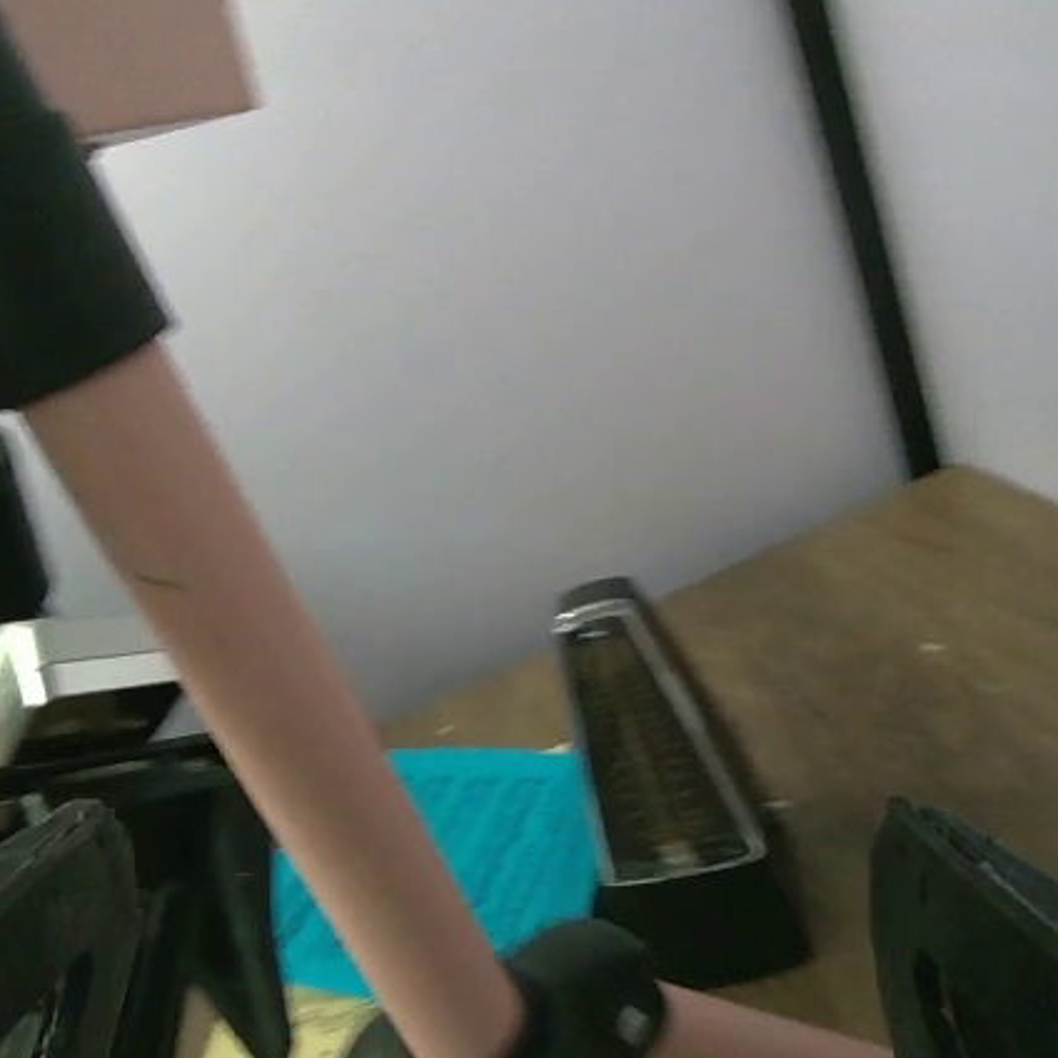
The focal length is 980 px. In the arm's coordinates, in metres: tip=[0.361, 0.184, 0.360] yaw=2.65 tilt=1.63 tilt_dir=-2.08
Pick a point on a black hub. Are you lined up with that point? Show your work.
Black hub: pixel (557, 1019)
Spot straight below the gripper: below the picture
Gap right in the picture ~ -0.015 m
Gap up in the picture ~ 0.041 m
Picture right, in the arm's axes = (cos(yaw), sin(yaw)) = (cos(2.65), sin(2.65)) = (-0.882, 0.472)
Picture up, in the arm's axes = (-sin(yaw), cos(yaw)) = (-0.472, -0.882)
Move = gap right * picture right + gap up * picture up = -0.015 * (-0.882, 0.472) + 0.041 * (-0.472, -0.882) = (-0.006, -0.043) m
New position = tip + move = (0.361, 0.184) + (-0.006, -0.043) = (0.355, 0.141) m
Length of the move = sqrt((-0.006)**2 + (-0.043)**2) = 0.043 m
Lined up (within 0.02 m)? 0.043 >= 0.02, so no
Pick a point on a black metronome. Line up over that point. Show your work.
Black metronome: pixel (657, 762)
Spot straight below the gripper: below the picture
Gap right in the picture ~ -0.006 m
Gap up in the picture ~ 0.313 m
Picture right, in the arm's axes = (cos(yaw), sin(yaw)) = (cos(2.65), sin(2.65)) = (-0.882, 0.472)
Picture up, in the arm's axes = (-sin(yaw), cos(yaw)) = (-0.472, -0.882)
Move = gap right * picture right + gap up * picture up = -0.006 * (-0.882, 0.472) + 0.313 * (-0.472, -0.882) = (-0.142, -0.279) m
New position = tip + move = (0.361, 0.184) + (-0.142, -0.279) = (0.219, -0.095) m
Length of the move = sqrt((-0.142)**2 + (-0.279)**2) = 0.313 m
Lined up before the move (within 0.02 m)? 0.313 >= 0.02, so no
